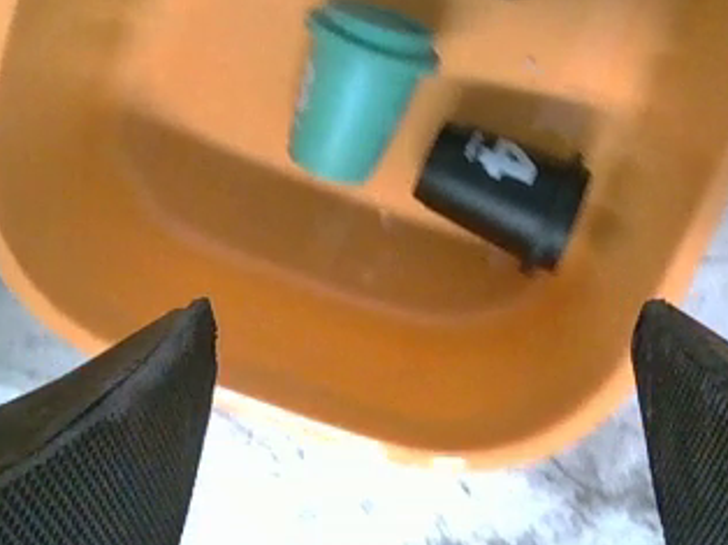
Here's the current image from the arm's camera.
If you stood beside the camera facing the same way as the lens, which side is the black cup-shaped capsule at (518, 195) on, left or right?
Right.
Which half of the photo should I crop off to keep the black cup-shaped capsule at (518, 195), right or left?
Left.
